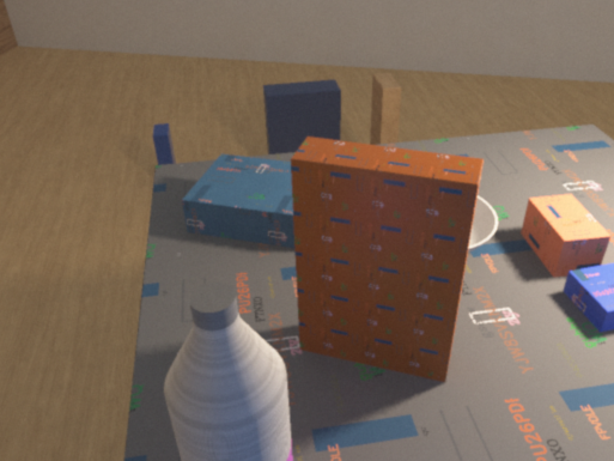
### Measure the box at (564,234) to the surface at (328,243), straight line. Measure in m.
approximately 0.396 m

### I'm wondering how far the bottle at (235,442) is from the surface at (354,184). Measure in m.
approximately 0.291 m

### Which one is farther, camera-wise: the box at (564,234) or the surface at (328,243)?
the box at (564,234)

